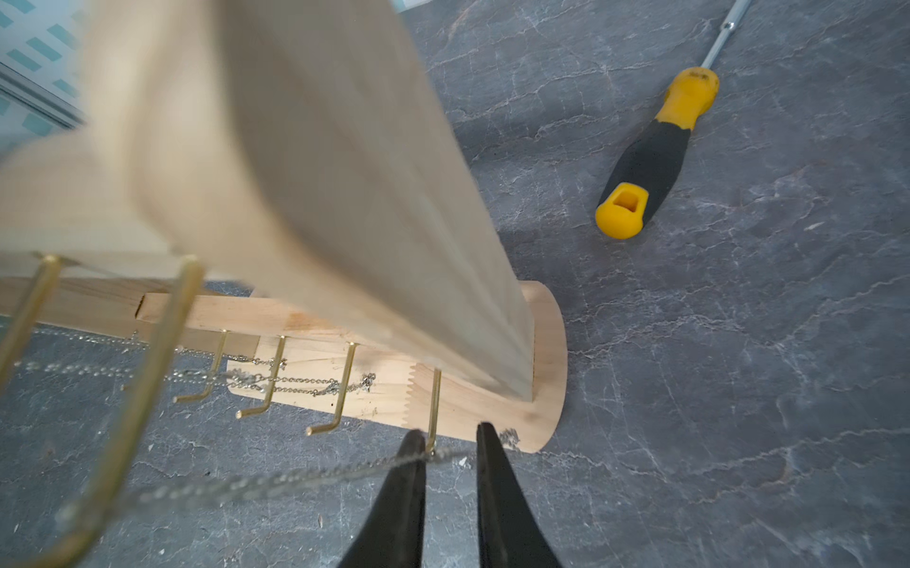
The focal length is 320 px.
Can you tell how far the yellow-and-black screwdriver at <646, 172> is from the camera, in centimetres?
18cm.

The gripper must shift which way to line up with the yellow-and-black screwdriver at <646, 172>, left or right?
Right.

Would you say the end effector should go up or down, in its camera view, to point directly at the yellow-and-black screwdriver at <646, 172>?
Up.

